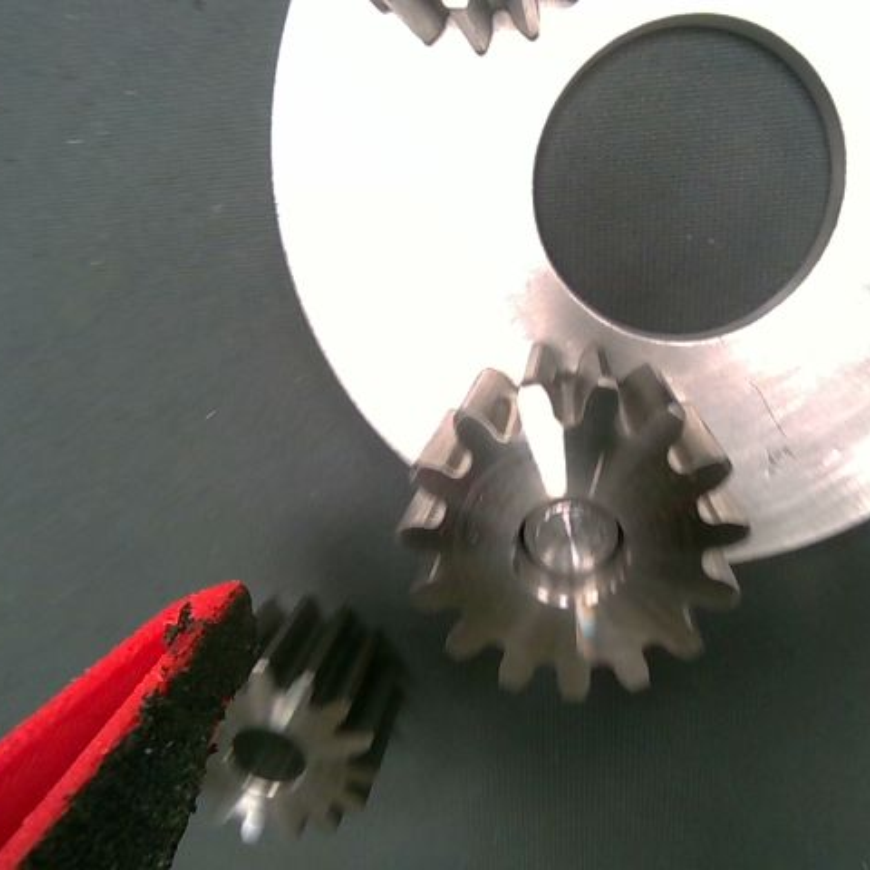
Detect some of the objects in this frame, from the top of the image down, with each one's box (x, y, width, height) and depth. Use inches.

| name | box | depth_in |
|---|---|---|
| metal gear | [401, 346, 348, 354] | 4.2 |
| metal gear | [203, 600, 196, 243] | 5.4 |

